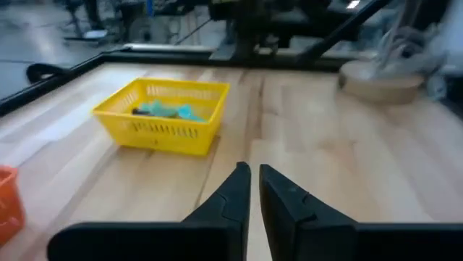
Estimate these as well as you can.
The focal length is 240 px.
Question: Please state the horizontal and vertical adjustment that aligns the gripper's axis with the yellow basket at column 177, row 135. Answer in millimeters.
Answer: left 79, down 44

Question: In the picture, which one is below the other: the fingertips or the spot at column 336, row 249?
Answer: the spot at column 336, row 249

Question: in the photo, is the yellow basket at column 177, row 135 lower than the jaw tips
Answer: no

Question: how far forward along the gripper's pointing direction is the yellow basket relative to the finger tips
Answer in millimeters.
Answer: 170

